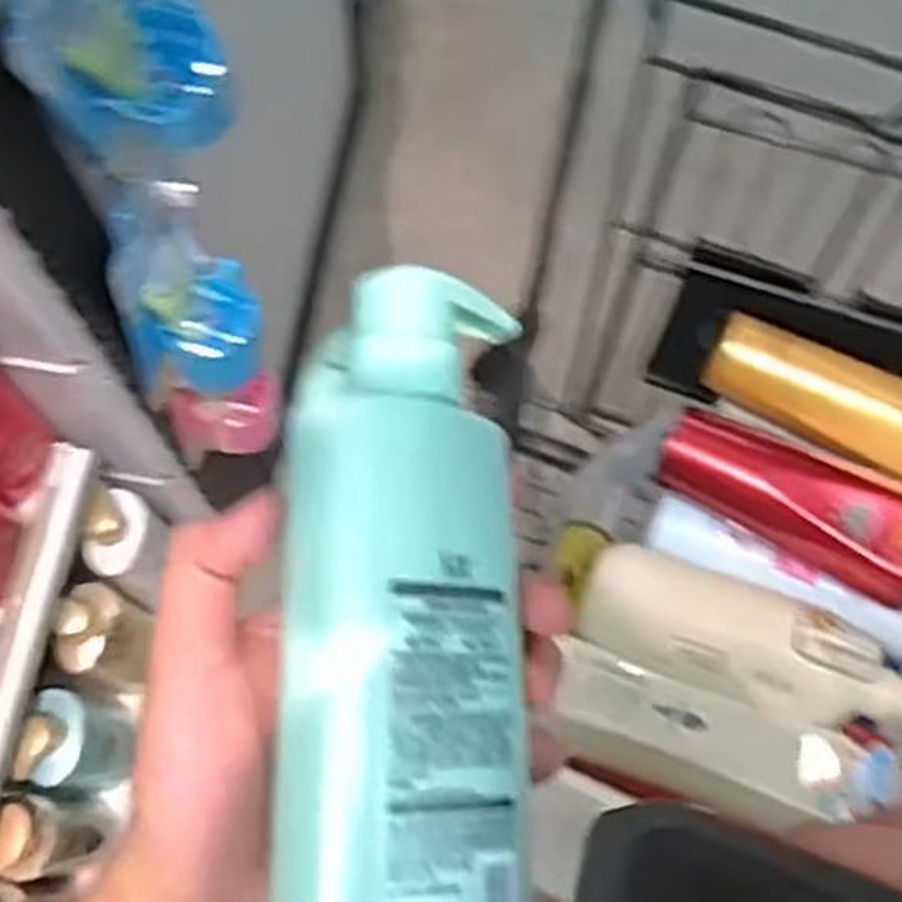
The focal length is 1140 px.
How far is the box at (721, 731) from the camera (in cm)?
78.2
